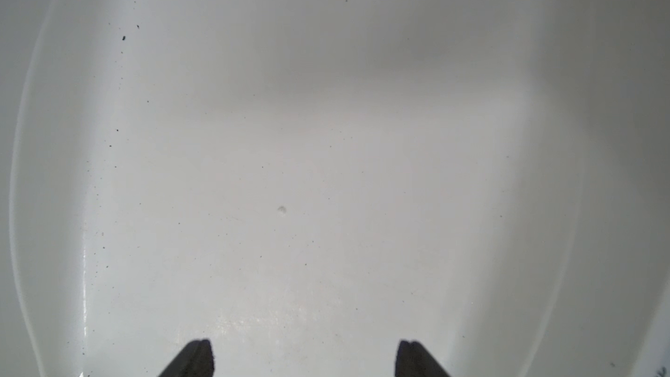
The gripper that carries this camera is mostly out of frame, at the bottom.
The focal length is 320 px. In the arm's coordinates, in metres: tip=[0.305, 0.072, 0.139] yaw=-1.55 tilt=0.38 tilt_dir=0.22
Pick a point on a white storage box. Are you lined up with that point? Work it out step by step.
White storage box: pixel (308, 123)
Where the gripper would land: (325, 239)
Gap right in the picture ≈ -0.011 m
Gap up in the picture ≈ 0.075 m
Picture right, in the arm's axes = (cos(yaw), sin(yaw)) = (cos(-1.55), sin(-1.55)) = (0.021, -1.000)
Picture up, in the arm's axes = (-sin(yaw), cos(yaw)) = (1.000, 0.021)
Move = gap right × picture right + gap up × picture up = -0.011 × (0.021, -1.000) + 0.075 × (1.000, 0.021) = (0.075, 0.013) m
Target = tip + move = (0.305, 0.072) + (0.075, 0.013) = (0.380, 0.085) m
Length of the move = √(0.075² + 0.013²) = 0.076 m
Lined up (within 0.02 m)? 0.076 ≥ 0.02, so no
